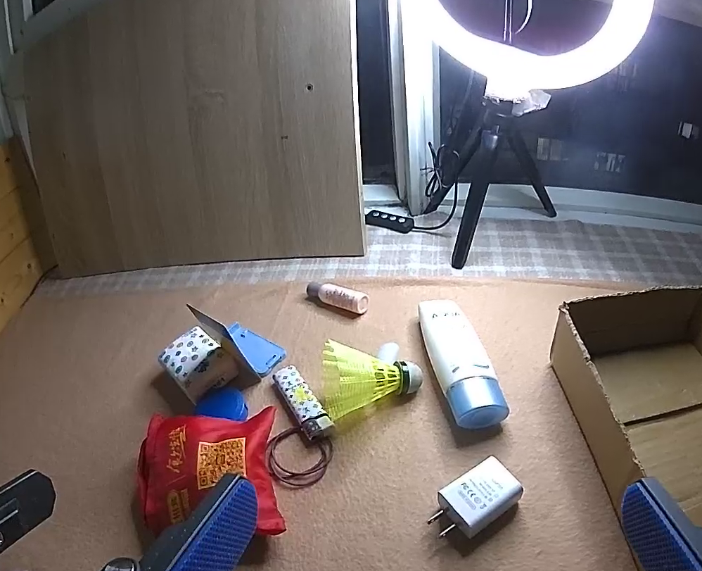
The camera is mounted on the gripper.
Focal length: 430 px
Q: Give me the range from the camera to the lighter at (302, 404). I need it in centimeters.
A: 34.5 cm
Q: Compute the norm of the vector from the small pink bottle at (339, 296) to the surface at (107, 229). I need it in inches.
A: 16.2 in
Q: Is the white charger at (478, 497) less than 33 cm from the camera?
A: yes
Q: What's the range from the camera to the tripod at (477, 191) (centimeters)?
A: 46.5 cm
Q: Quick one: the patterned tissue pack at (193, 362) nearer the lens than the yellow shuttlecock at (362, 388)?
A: no
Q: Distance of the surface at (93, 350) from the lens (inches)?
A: 18.8 in
